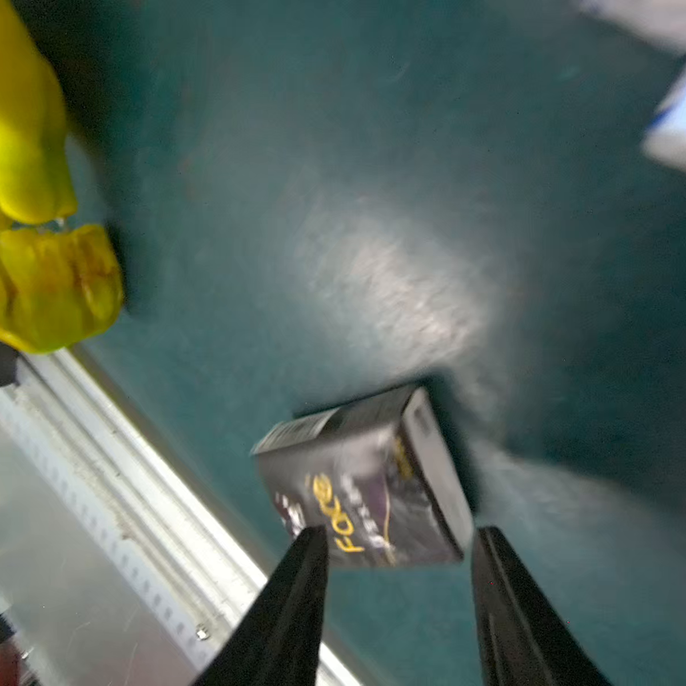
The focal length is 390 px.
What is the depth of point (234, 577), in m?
0.20
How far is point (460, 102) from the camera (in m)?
0.09
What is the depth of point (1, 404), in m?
0.29
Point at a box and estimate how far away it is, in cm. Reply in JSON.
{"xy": [357, 465], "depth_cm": 11.0}
